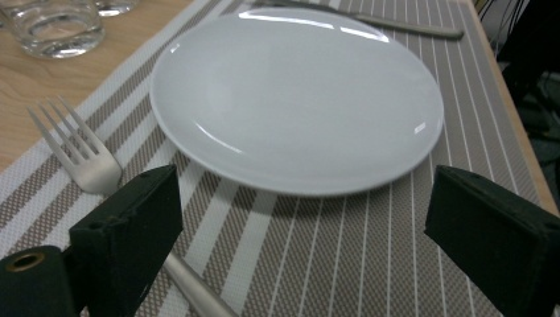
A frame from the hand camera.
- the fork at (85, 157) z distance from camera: 7 inches
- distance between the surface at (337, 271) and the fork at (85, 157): 6 inches
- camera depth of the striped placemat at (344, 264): 6 inches
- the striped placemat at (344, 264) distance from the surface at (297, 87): 5 inches
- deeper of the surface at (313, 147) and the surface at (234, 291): the surface at (313, 147)
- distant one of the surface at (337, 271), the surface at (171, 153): the surface at (171, 153)
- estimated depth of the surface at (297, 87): 9 inches
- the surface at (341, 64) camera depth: 9 inches
